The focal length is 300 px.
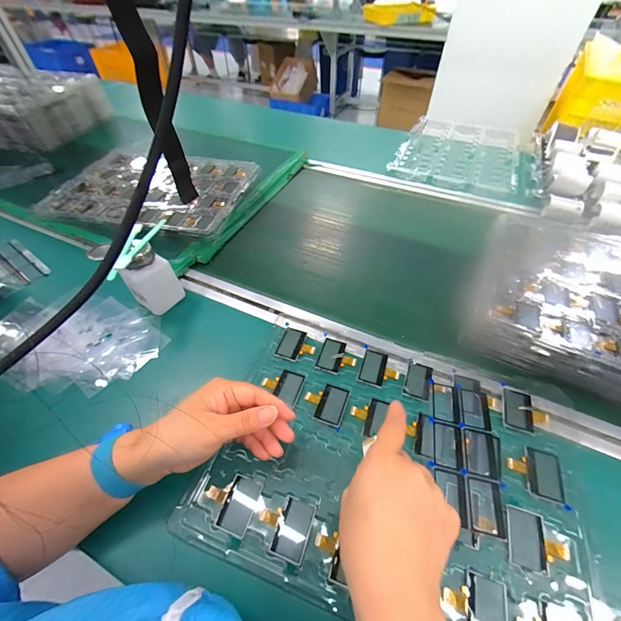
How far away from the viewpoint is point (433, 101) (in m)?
1.260

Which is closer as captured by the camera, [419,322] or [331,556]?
[331,556]

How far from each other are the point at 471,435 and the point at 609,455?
139 mm

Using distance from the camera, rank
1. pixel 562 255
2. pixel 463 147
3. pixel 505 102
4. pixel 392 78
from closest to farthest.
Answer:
pixel 562 255, pixel 463 147, pixel 505 102, pixel 392 78

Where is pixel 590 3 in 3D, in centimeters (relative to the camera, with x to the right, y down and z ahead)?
(113.1, -124.0, 122.3)

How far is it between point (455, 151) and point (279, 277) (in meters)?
0.596

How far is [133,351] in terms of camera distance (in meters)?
0.404

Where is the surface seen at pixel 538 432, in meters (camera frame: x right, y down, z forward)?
(0.249, 0.134, 0.330)

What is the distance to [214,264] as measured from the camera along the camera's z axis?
520 millimetres

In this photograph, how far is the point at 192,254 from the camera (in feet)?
1.668

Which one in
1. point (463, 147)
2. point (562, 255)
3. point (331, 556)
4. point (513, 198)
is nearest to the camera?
point (331, 556)

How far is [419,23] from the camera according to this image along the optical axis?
2.006 m

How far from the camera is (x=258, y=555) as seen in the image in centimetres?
26.8

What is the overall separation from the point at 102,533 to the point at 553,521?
417mm

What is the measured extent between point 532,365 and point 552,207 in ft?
1.312

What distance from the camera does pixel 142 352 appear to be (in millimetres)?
405

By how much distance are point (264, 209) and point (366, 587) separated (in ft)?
1.952

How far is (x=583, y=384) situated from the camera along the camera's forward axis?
1.159ft

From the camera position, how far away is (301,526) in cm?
28.2

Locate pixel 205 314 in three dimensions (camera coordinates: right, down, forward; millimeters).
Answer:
(-154, 6, 442)

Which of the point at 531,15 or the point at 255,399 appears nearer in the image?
the point at 255,399

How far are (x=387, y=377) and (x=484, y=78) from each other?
1569mm

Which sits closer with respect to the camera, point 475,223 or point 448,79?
point 475,223
